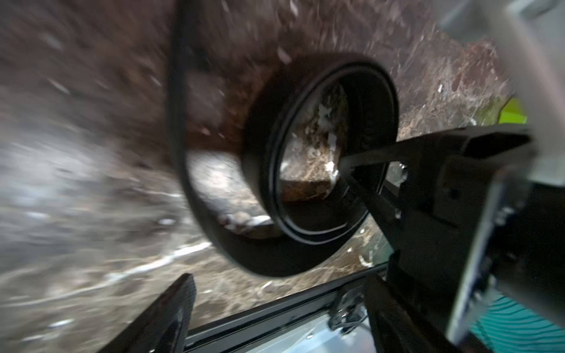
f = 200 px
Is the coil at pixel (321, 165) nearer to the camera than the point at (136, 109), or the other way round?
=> The point at (136, 109)
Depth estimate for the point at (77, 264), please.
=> 9.8 centimeters
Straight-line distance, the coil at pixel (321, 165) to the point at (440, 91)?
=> 15.4 centimeters
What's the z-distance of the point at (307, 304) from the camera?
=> 23.8 centimeters
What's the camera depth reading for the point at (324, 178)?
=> 16.4 centimeters
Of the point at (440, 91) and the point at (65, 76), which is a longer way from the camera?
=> The point at (440, 91)
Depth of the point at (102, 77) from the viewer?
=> 7.6 centimeters
